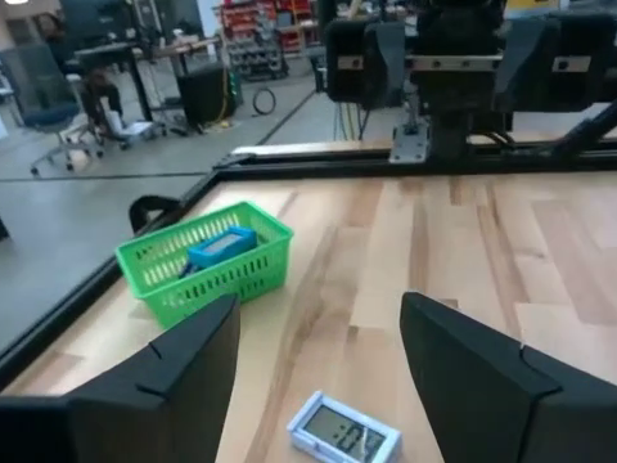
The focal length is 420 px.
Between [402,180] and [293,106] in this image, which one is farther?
[293,106]

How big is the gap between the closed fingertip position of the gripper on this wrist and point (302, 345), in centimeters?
23.7

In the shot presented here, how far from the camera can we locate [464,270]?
39.7 cm

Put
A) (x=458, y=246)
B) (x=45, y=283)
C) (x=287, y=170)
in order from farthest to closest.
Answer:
1. (x=45, y=283)
2. (x=287, y=170)
3. (x=458, y=246)

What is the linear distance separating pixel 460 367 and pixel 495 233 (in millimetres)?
405

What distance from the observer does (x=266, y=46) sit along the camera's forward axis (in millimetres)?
5351

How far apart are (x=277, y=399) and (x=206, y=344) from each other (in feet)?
0.778

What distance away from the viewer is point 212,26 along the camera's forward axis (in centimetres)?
511.1

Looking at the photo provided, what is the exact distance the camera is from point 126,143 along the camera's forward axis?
170.45 inches

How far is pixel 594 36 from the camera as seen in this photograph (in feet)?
0.914

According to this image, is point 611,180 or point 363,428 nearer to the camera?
point 363,428

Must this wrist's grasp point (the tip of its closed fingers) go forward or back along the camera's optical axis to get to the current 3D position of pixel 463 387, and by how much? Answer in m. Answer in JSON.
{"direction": "back", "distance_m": 0.032}

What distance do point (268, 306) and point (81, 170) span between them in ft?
13.541

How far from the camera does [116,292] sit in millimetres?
435

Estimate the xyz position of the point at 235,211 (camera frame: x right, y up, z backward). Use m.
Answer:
(-0.082, 0.022, -0.465)

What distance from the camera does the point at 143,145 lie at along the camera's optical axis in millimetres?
4258

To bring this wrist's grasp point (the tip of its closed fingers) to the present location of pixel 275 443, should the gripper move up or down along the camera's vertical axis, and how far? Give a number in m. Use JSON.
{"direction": "down", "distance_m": 0.114}

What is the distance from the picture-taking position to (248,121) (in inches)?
177.87

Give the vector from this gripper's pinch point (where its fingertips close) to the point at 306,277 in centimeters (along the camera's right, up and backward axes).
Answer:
(-0.7, -2.6, -31.1)

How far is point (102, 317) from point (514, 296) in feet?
1.251

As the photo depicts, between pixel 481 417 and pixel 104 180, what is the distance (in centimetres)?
390.2

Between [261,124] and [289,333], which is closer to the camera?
[289,333]

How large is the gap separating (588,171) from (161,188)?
301.4cm

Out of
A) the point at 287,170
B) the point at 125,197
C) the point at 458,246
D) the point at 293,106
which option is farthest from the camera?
the point at 293,106

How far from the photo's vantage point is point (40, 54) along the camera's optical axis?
138.59 inches

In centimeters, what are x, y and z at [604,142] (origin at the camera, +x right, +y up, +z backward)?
(39.3, 11.9, -57.2)

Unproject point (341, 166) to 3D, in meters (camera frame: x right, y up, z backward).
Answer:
(0.048, 0.097, -0.629)
